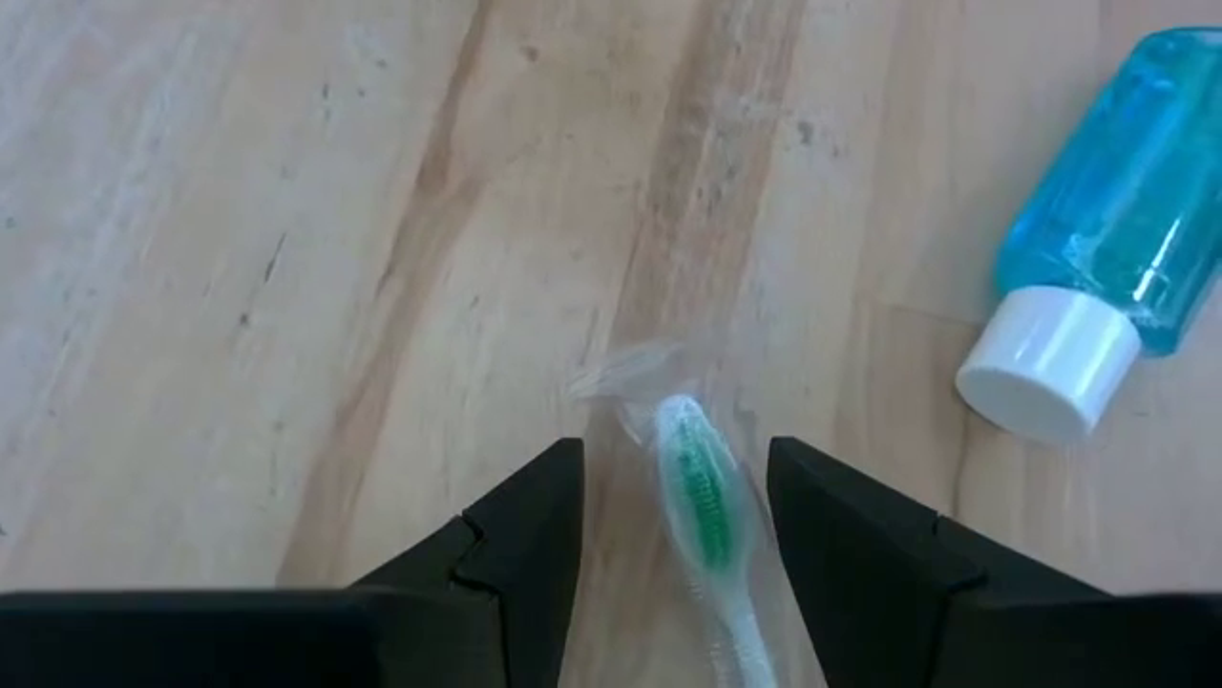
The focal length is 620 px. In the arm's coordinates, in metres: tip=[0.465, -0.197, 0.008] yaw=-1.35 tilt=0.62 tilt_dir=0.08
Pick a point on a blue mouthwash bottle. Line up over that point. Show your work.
Blue mouthwash bottle: at (1106, 228)
Where the gripper would land: (668, 460)
Gap right in the image ≈ 0.076 m
Gap up in the image ≈ 0.039 m
Image right, in the arm's axes = (cos(yaw), sin(yaw)) = (cos(-1.35), sin(-1.35)) = (0.219, -0.976)
Image up, in the arm's axes = (-sin(yaw), cos(yaw)) = (0.976, 0.219)
Move = gap right × image right + gap up × image up = 0.076 × (0.219, -0.976) + 0.039 × (0.976, 0.219) = (0.055, -0.066) m
Goal = tip + move = (0.465, -0.197) + (0.055, -0.066) = (0.520, -0.263) m
Distance to move = √(0.055² + (-0.066)²) = 0.086 m
Lined up before the move (within 0.02 m)? 0.086 ≥ 0.02, so no
